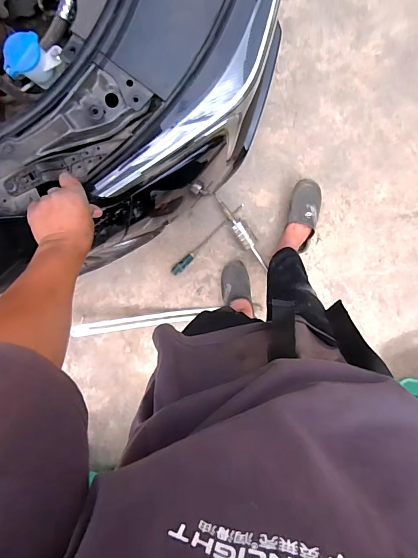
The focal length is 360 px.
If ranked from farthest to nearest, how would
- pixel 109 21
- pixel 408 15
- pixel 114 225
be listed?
pixel 408 15 > pixel 114 225 > pixel 109 21

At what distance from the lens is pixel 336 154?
133.0cm

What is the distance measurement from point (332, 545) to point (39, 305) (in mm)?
346

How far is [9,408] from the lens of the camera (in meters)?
0.24

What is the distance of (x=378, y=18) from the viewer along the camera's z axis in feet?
4.18

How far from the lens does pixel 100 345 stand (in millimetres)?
1459

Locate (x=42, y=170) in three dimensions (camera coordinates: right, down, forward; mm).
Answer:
(-268, -175, 586)

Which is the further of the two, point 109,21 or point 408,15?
point 408,15

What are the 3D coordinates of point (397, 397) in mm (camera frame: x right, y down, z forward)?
(152, 96, 294)

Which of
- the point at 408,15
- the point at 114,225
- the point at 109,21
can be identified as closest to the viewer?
the point at 109,21

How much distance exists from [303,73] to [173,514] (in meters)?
1.45

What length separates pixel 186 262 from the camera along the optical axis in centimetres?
137.9

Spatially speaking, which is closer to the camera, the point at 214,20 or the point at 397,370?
the point at 214,20

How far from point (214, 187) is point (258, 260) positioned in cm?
38.7

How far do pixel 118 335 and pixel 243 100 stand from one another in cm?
103.4

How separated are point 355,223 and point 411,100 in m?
0.47

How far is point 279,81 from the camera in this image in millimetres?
1300

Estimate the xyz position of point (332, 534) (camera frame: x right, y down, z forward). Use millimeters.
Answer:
(59, 122, 173)

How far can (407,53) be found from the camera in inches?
50.51

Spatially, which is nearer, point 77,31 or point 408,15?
point 77,31

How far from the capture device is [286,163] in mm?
1333

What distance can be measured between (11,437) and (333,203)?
1.33m

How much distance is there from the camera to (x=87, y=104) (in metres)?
0.58
